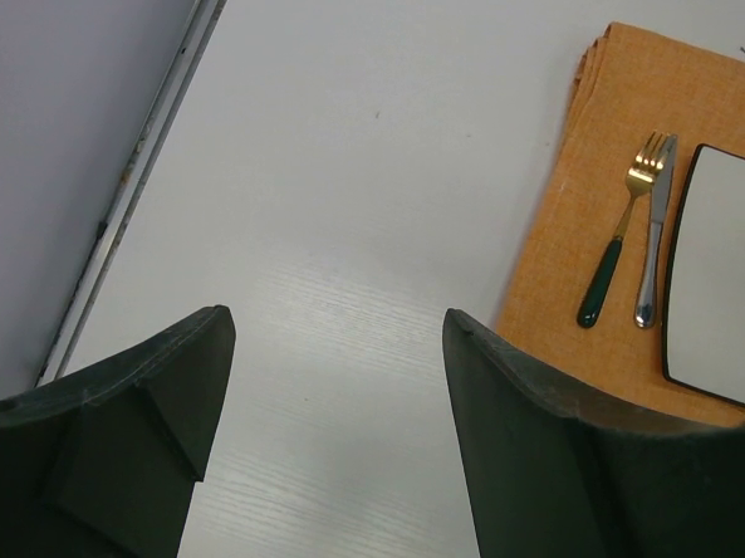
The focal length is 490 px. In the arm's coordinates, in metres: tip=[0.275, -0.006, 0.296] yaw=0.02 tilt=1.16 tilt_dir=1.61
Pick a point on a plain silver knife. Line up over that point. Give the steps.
Plain silver knife: pixel (651, 238)
Spot straight below the gripper: (358, 367)
Offset right in the picture ≈ 0.255 m
Offset up in the picture ≈ 0.111 m
Picture right, in the arm's axes = (cos(yaw), sin(yaw)) = (cos(0.02), sin(0.02)) = (1.000, 0.020)
Picture up, in the arm's axes = (-sin(yaw), cos(yaw)) = (-0.020, 1.000)
Move = offset right · picture right + offset up · picture up = 0.255 · (1.000, 0.020) + 0.111 · (-0.020, 1.000) = (0.253, 0.116) m
Goal = tip + move = (0.275, -0.006) + (0.253, 0.116) = (0.528, 0.110) m
Length of the move = √(0.253² + 0.116²) = 0.278 m
Lined up to begin with (within 0.02 m)? 0.278 ≥ 0.02, so no
